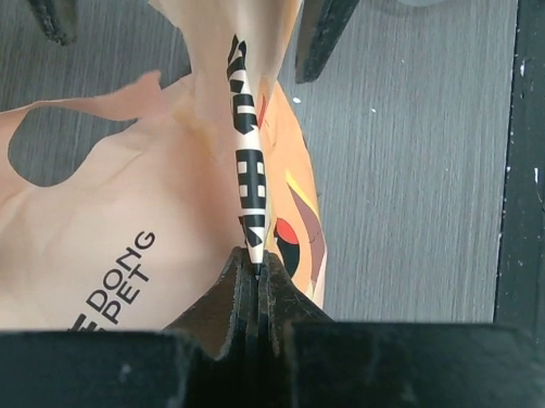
For the spot at pixel (432,91) and the spot at pixel (451,355), whose distance to the camera is larger?
The spot at pixel (432,91) sits farther back.

Distance of the spot at pixel (178,59) relative to the spot at pixel (483,93) in centimeters?
It comes to 25.1cm.

closer to camera: the spot at pixel (0,32) or the spot at pixel (382,87)?
Pretty sure it's the spot at pixel (0,32).

Tell me the distance from the viewpoint to the spot at pixel (178,59). Report lengths in centimeters.
28.8cm or so.

What's the range from the camera to the spot at pixel (483,93) in centimeters?
35.9cm or so.

I'd like the distance from the camera to the spot at pixel (37,153). Report lengths in centimeters.
It's roughly 26.1cm from the lens.

